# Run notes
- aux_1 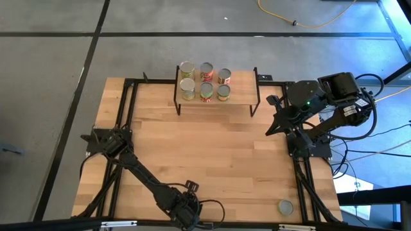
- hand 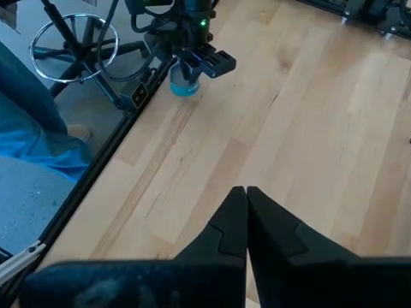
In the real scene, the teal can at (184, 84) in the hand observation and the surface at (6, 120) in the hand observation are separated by 60.6 cm, point to point.
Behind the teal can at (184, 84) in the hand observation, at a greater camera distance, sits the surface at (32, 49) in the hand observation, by 92.8 cm.
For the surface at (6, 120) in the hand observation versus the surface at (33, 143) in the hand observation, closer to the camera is the surface at (6, 120) in the hand observation.
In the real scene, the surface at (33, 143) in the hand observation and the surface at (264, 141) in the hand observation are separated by 81.6 cm, point to point.
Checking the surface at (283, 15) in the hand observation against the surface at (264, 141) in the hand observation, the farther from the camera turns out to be the surface at (283, 15) in the hand observation.
